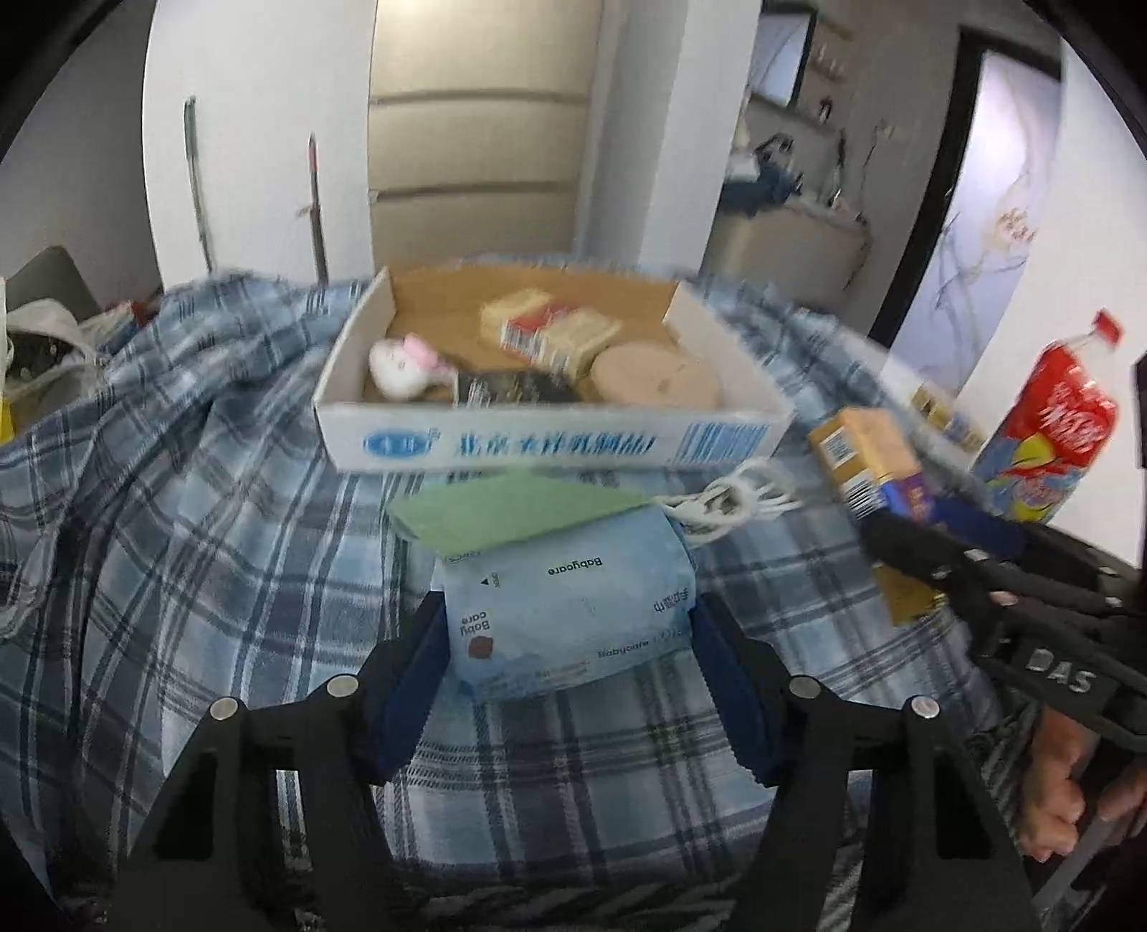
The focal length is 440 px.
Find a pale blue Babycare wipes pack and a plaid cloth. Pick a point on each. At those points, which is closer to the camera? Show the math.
Pale blue Babycare wipes pack: pixel (583, 603), depth ≈ 11.6 cm
Plaid cloth: pixel (256, 590), depth ≈ 14.9 cm
Depths: 11.6 < 14.9
Answer: pale blue Babycare wipes pack
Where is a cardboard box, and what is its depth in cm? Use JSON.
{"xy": [368, 431], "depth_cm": 17.8}
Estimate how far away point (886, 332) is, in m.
1.557
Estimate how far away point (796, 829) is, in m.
0.042
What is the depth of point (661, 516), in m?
0.142
